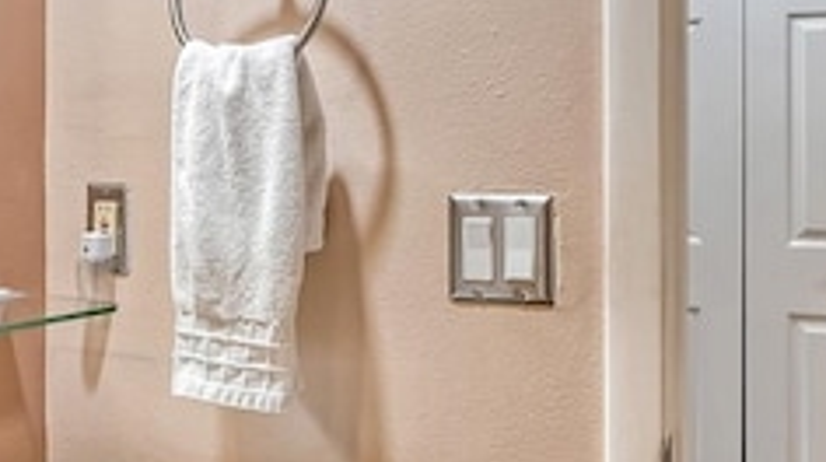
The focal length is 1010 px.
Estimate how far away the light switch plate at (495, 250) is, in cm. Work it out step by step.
Edge pixels: (501, 193), (501, 305)
Physical span: about 12.6 cm
Span in pixels = 305 - 193 = 112 px
Depth = focal length * physical span / span in pixels = 1010 * 12.6 / 112 = 113.6 cm
